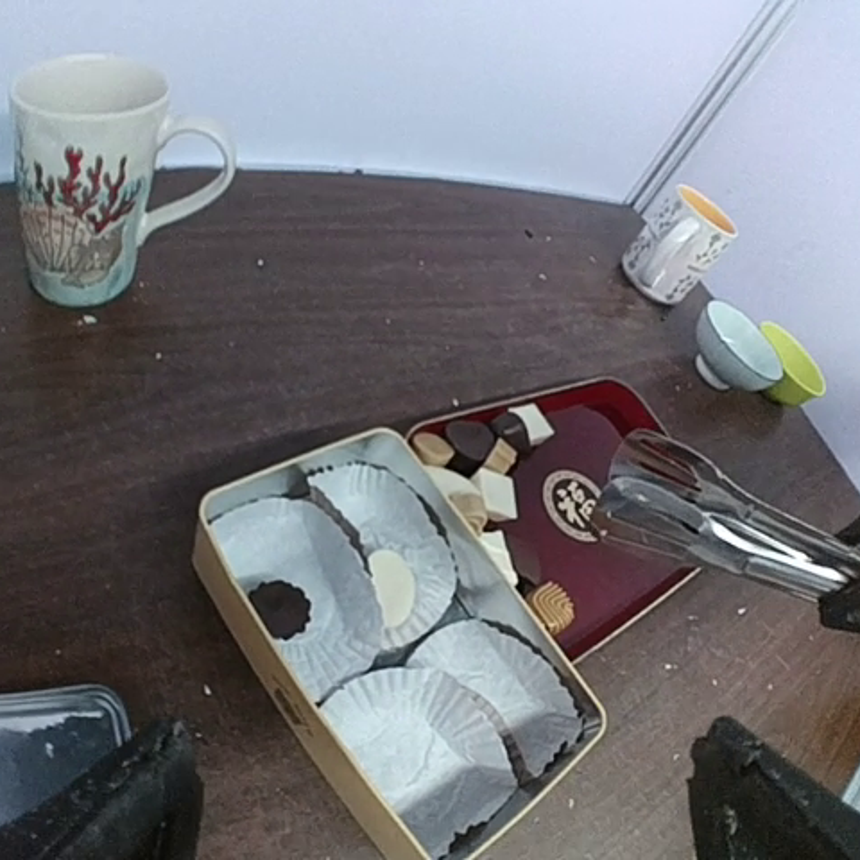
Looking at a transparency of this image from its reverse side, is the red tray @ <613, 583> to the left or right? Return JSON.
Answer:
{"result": "left"}
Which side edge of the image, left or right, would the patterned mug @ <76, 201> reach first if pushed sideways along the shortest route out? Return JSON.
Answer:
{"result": "left"}
